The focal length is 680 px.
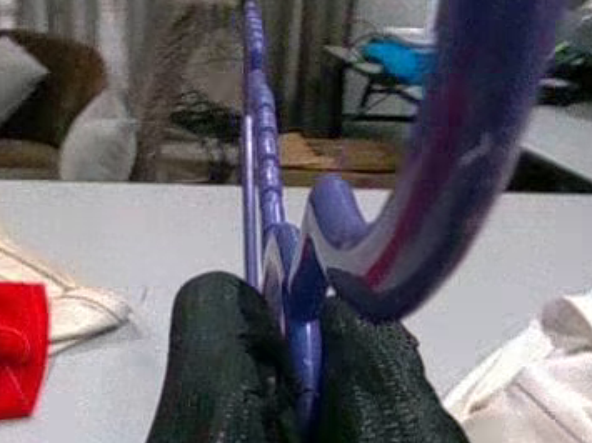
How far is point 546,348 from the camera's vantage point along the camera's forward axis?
0.36 metres

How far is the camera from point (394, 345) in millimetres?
75

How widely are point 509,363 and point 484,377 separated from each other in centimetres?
1.7

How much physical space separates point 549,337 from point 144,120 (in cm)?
111.4

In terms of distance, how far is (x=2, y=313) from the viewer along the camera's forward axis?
0.39 metres

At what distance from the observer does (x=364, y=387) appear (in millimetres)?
68

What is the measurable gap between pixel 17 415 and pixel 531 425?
245mm

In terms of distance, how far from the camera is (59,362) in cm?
38.8

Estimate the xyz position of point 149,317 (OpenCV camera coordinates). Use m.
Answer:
(-0.099, 0.065, 0.450)

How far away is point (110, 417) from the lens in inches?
13.58

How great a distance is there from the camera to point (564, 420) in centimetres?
28.5

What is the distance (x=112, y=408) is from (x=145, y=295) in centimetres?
13.8

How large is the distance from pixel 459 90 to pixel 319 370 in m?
0.04

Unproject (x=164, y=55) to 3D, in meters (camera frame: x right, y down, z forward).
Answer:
(-0.263, -0.326, 1.350)

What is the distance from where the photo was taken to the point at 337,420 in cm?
6.7

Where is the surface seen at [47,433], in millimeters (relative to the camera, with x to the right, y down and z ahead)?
(-124, 107, 326)

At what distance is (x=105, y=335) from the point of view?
42.3cm
